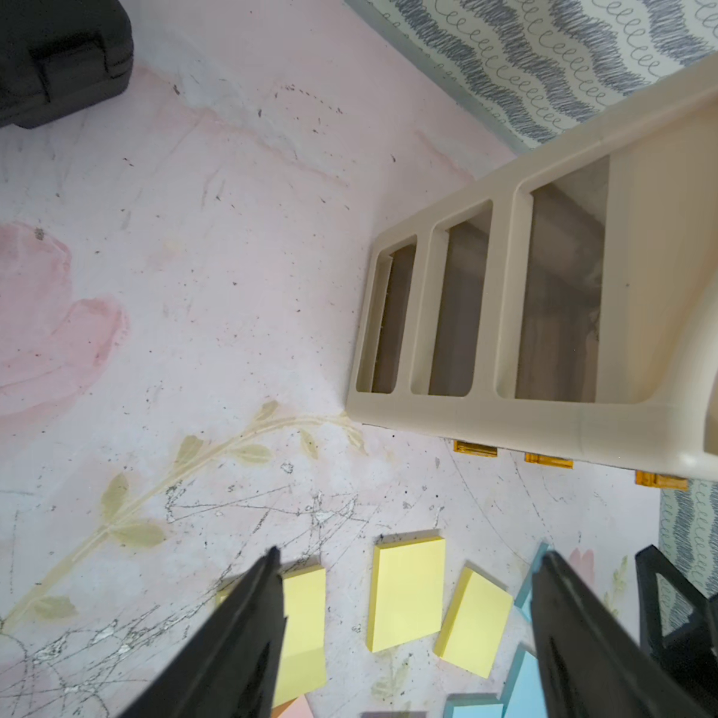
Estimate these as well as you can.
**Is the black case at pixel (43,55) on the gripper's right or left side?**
Left.

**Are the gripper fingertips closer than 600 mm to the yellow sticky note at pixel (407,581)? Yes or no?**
Yes.

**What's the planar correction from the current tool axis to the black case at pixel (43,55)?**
Left 17.6 cm; up 11.9 cm.

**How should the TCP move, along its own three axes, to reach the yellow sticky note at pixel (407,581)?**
Left 0.2 cm; down 24.6 cm; forward 17.0 cm.

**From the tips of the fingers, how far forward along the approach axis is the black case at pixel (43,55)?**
17.1 cm.

